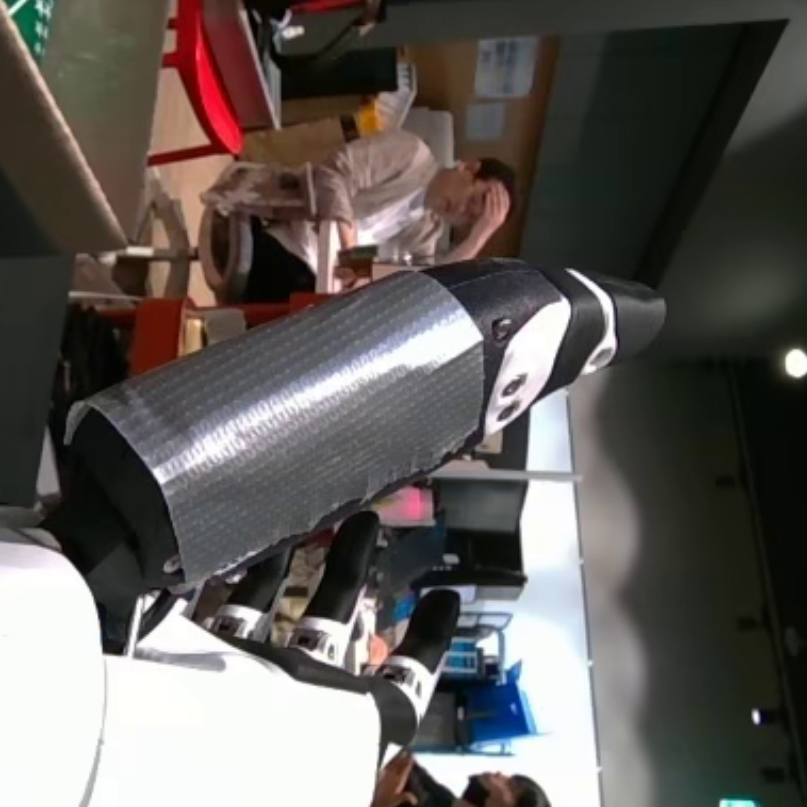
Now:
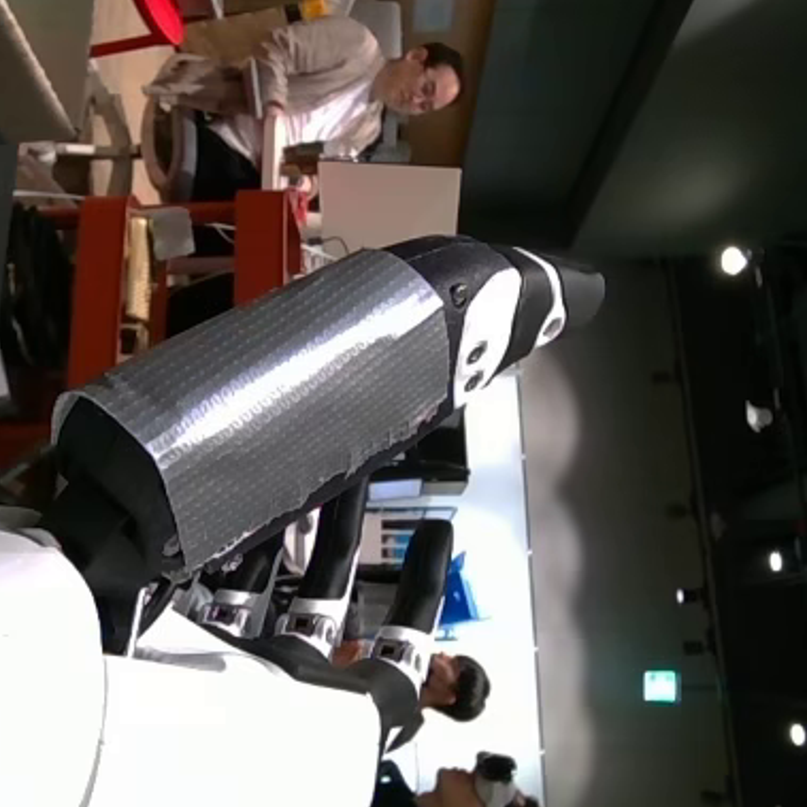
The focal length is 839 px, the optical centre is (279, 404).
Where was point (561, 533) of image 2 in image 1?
[623, 643]
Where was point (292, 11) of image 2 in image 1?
[347, 122]
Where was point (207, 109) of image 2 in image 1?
[264, 215]
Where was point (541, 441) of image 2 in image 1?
[600, 545]
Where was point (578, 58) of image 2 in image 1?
[629, 164]
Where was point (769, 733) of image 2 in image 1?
out of view
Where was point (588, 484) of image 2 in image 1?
[651, 590]
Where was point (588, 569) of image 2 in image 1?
[654, 684]
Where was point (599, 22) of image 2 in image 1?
[650, 129]
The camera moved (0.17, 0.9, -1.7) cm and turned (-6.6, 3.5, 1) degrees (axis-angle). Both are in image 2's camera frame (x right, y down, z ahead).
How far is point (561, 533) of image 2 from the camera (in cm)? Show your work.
In image 1: (623, 643)
Lens distortion: small
Without the rotation = (623, 643) rotated by (6.6, -3.5, -1) degrees = (560, 532)
Disparity in x = 560 - 561 = -1 px, too small to triangulate
Estimated depth ≈ 510.8 cm
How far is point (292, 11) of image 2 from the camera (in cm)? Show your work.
In image 1: (347, 122)
Lens distortion: small
Without the rotation = (347, 122) rotated by (6.6, -3.5, -1) degrees = (292, 10)
Disparity in y = 10 - 11 = -1 px, too small to triangulate
Estimated depth ≈ 348.8 cm
